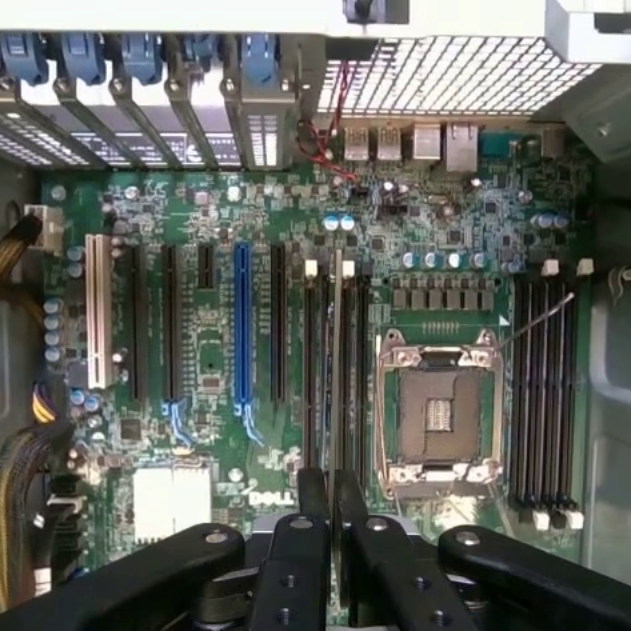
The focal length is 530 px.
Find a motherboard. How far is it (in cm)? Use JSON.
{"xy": [254, 327], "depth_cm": 30.7}
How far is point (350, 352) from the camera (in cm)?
30.7
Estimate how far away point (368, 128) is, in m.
0.283
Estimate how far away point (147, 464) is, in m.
0.311
